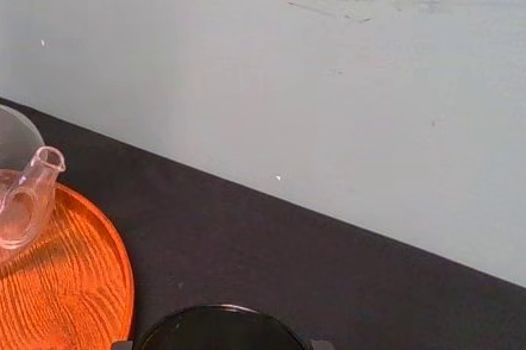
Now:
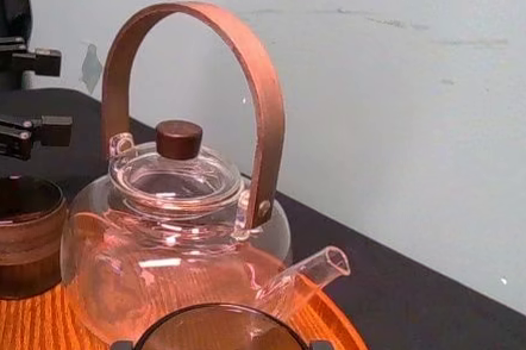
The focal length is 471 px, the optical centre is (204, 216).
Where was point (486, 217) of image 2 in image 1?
[252, 120]
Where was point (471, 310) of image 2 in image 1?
[247, 206]
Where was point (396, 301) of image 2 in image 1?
[179, 208]
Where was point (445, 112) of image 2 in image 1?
[205, 26]
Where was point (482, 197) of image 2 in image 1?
[246, 102]
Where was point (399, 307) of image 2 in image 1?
[180, 213]
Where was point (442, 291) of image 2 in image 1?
[224, 194]
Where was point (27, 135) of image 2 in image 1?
out of view
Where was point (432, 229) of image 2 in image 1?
[216, 140]
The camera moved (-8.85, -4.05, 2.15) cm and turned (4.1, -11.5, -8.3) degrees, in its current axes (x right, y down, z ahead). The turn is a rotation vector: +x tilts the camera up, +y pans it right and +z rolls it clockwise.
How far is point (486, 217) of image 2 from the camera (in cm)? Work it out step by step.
Match in image 1: (252, 120)
Lens distortion: small
Corrected for the turn = (252, 120) rotated by (-4.1, 11.5, 8.3) degrees = (361, 166)
Disparity in x = 361 − 486 = -125 px
Pixels from centre = 361 − 204 = 157 px
Depth = (focal length × move right − pixels from centre × move ahead) / disparity = (471 × (-8.85) − 157 × 2.15) / (-125) = (-4168.35 − 337.55) / (-125) = -4505.9 / (-125) = 36.0 cm
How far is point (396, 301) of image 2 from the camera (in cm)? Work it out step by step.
Match in image 1: (179, 208)
Lens distortion: small
Corrected for the turn = (179, 208) rotated by (-4.1, 11.5, 8.3) degrees = (273, 245)
Disparity in x = 273 − 396 = -123 px
Pixels from centre = 273 − 204 = 69 px
Depth = (focal length × move right − pixels from centre × move ahead) / disparity = (471 × (-8.85) − 69 × 2.15) / (-123) = (-4168.35 − 148.35) / (-123) = -4316.7 / (-123) = 35.1 cm
